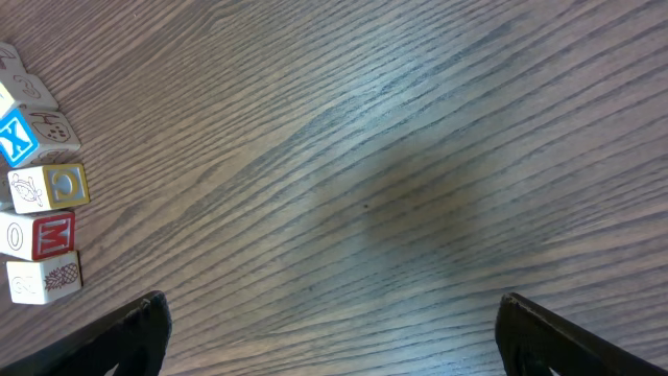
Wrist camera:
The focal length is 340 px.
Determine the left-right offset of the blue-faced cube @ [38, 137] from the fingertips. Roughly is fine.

left 19cm

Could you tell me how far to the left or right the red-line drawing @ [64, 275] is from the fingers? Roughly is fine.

left 20cm

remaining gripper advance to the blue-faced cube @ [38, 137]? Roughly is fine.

approximately 14cm

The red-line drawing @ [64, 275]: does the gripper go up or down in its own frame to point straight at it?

down

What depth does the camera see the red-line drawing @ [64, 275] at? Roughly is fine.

approximately 25cm

